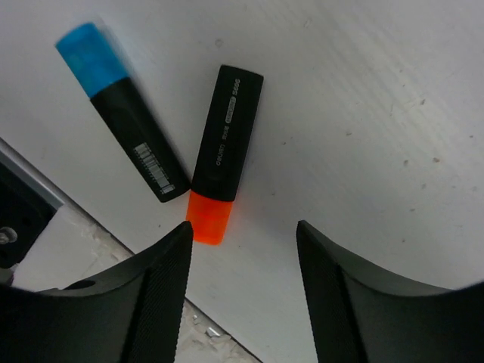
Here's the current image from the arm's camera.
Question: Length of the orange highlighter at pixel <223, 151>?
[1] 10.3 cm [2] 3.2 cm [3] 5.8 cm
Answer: [1] 10.3 cm

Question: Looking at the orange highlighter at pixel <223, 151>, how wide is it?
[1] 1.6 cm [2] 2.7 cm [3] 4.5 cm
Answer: [2] 2.7 cm

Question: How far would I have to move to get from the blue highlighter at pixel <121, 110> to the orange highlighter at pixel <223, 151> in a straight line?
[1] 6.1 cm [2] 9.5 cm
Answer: [1] 6.1 cm

